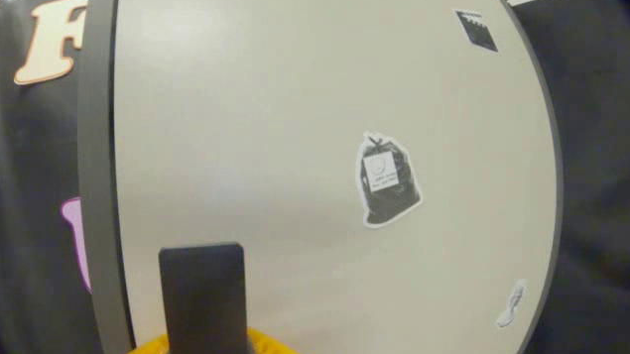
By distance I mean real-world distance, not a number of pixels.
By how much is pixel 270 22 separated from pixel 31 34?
859 millimetres

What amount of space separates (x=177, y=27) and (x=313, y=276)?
6.80 inches

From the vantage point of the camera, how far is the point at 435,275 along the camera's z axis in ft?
0.637

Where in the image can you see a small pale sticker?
(512, 303)

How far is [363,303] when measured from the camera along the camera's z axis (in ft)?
0.552

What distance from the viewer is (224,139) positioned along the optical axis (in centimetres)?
14.5

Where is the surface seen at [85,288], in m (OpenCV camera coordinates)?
(-0.441, 0.255, 0.490)

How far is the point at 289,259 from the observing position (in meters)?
0.151

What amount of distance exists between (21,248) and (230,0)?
67.4cm

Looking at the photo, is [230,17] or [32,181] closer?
[230,17]

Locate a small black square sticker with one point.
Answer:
(476,30)

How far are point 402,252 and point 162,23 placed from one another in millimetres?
202

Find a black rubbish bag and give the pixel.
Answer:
(387, 179)

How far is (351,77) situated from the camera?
200 mm

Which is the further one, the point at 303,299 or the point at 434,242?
the point at 434,242

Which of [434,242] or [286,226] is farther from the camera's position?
[434,242]

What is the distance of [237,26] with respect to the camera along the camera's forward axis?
0.172m

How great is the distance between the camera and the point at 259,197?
148mm

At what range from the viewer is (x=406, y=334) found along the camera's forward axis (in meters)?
0.184

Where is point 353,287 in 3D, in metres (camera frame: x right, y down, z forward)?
(0.023, 0.065, 0.164)
